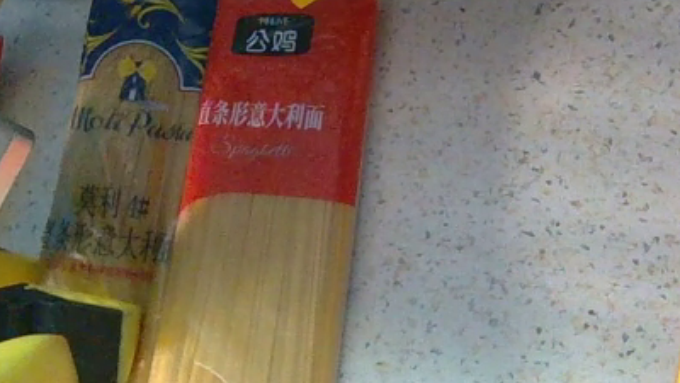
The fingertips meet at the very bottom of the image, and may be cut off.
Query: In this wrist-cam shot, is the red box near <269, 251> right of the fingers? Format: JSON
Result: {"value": false}
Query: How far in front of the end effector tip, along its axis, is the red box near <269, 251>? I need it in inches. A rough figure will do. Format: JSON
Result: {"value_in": 6}
